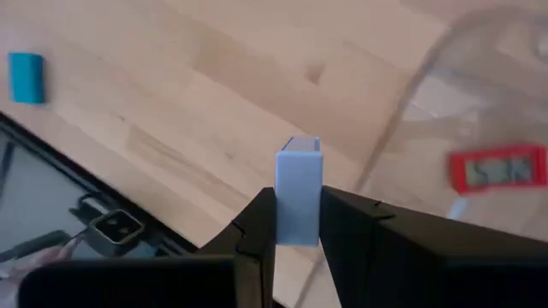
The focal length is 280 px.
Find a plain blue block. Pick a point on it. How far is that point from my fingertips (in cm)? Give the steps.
Where the fingertips would meet: pixel (300, 201), depth ≈ 10.9 cm
Plain blue block: pixel (26, 62), depth ≈ 34.1 cm
Forward = object depth - fingertip depth = 34.1 - 10.9 = 23.2 cm
Right of the fingertips ≈ -31.7 cm
Down from the fingertips ≈ -13.1 cm
Straight-line distance = √(forward² + right² + down²) = √(23.2² + (-31.7)² + (-13.1)²) = 41.4 cm
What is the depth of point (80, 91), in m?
0.347
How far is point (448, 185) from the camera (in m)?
0.253
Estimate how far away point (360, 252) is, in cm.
6.5
